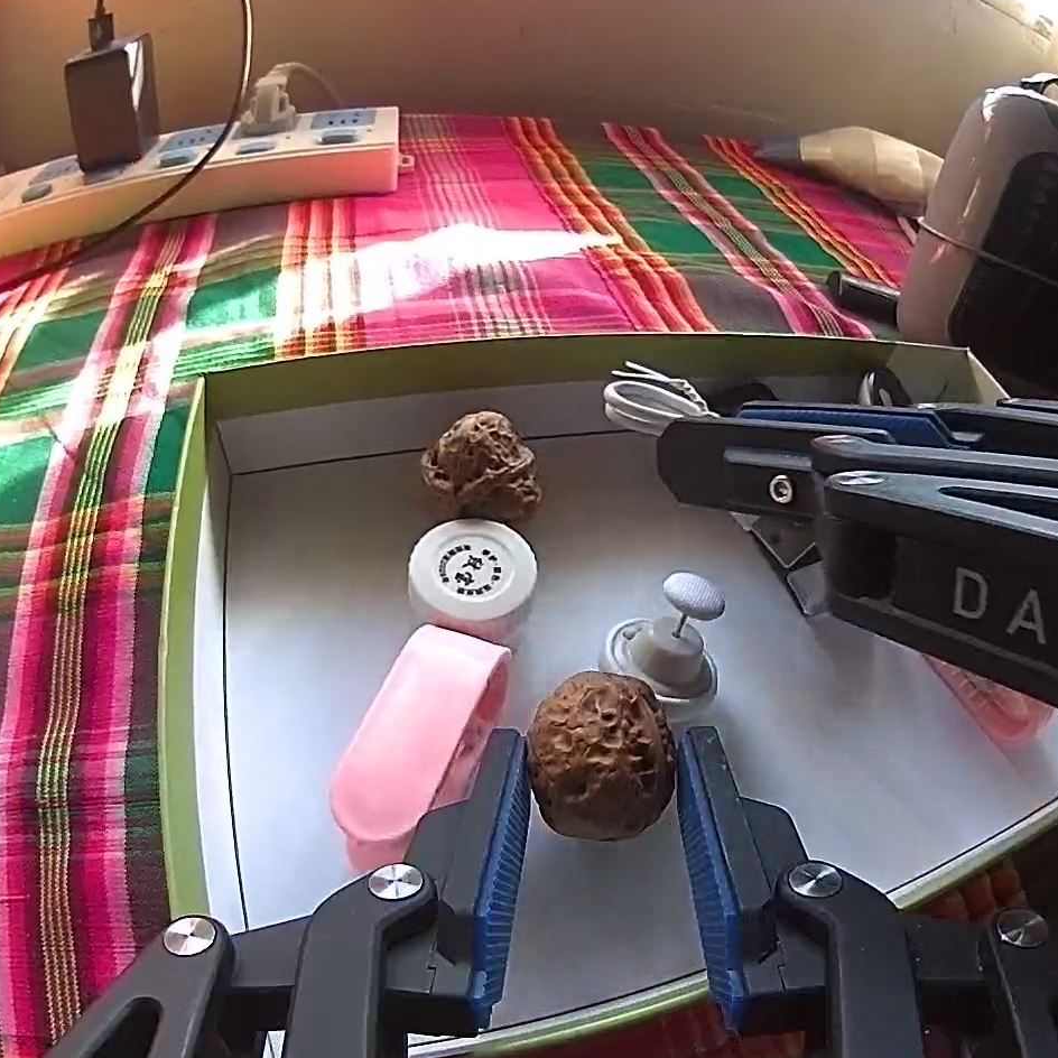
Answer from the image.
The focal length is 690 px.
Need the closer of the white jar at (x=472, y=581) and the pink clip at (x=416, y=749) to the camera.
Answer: The pink clip.
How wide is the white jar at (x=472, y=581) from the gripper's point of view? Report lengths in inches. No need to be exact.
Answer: 1 in.
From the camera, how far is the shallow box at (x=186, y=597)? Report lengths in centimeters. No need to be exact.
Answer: 11 cm.
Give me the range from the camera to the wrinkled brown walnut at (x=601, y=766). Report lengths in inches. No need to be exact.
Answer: 4 in.
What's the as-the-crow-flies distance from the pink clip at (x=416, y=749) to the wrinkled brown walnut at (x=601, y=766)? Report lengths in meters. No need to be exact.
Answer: 0.03 m.
